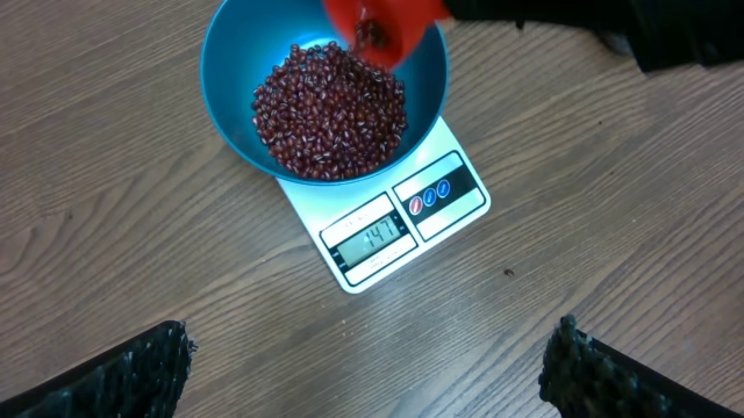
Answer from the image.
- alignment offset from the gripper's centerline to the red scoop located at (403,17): 16 mm right / 76 mm up.
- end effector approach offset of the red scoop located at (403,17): 147 mm.
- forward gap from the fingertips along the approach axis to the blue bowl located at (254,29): 248 mm.
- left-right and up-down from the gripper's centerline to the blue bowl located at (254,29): 92 mm left / 70 mm up.
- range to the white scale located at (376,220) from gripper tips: 228 mm.
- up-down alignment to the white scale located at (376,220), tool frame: 77 mm down.
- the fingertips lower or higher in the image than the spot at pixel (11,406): Higher.
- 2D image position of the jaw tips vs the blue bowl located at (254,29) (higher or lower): Lower.
